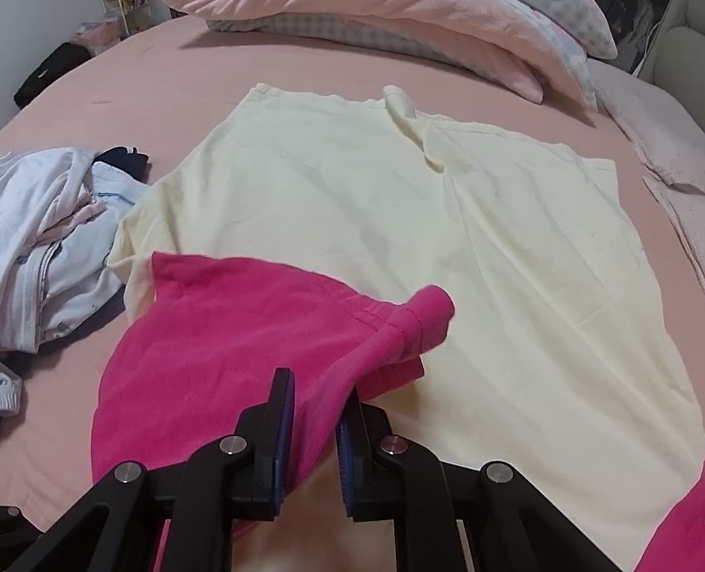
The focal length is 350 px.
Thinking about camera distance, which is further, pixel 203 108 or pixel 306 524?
pixel 203 108

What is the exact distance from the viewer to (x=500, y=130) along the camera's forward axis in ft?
1.253

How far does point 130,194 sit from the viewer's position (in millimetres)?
265

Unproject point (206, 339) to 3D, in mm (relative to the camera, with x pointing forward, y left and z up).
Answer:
(177, 81, -30)

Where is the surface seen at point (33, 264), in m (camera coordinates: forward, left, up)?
(0.171, 0.238, 0.015)

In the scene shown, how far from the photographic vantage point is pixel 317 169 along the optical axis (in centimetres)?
32.0

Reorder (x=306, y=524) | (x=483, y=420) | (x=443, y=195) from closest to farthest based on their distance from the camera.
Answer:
(x=306, y=524) → (x=483, y=420) → (x=443, y=195)

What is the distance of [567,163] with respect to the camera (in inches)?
13.28

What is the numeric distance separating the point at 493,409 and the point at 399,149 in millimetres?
275

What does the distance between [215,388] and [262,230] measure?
154mm

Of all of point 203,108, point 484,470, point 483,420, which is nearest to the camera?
point 484,470

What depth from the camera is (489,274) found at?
0.822ft

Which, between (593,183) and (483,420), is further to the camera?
(593,183)

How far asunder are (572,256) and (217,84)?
0.566 m

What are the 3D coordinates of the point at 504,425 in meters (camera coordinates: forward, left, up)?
(0.182, -0.095, -0.085)

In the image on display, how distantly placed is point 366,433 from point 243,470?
31mm

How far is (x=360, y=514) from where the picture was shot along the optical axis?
62 mm

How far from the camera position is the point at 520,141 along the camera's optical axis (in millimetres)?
370

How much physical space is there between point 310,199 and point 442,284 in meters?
0.136

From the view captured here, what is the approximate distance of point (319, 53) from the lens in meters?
0.557

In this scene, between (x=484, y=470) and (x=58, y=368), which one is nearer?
(x=484, y=470)

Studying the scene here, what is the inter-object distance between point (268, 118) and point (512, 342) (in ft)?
1.205

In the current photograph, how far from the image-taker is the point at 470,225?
0.279m
